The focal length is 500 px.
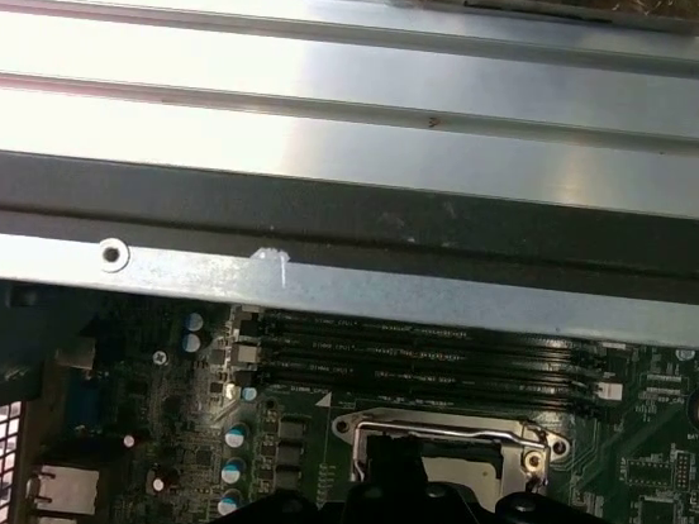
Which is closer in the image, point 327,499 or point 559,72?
point 327,499

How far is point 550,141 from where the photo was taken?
24.6cm

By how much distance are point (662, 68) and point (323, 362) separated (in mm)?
222

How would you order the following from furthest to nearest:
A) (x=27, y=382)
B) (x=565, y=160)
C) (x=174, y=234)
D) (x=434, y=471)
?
(x=565, y=160) > (x=434, y=471) > (x=27, y=382) > (x=174, y=234)

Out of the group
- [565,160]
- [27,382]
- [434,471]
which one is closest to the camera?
[27,382]

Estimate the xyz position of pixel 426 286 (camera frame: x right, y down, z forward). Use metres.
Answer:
(0.011, 0.004, 0.071)

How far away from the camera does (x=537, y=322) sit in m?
0.070

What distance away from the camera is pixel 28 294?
138 mm

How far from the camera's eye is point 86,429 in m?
0.214

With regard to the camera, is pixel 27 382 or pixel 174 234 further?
pixel 27 382

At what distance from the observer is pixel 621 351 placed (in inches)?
8.50

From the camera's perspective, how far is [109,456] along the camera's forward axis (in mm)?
203

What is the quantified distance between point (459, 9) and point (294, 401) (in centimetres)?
20.6

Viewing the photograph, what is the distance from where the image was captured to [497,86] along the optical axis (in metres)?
0.248

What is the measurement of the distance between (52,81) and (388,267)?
255 mm

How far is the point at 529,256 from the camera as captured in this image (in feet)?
0.230

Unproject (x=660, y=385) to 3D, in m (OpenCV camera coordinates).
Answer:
(0.136, 0.054, 0.214)

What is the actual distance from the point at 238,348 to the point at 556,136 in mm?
182

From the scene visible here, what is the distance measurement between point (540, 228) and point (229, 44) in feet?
0.744

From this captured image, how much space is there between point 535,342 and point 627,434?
2.25 inches

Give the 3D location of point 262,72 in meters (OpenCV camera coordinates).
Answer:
(-0.043, -0.094, 0.251)

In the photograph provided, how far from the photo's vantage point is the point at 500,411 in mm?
213

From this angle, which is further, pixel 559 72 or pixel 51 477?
pixel 559 72
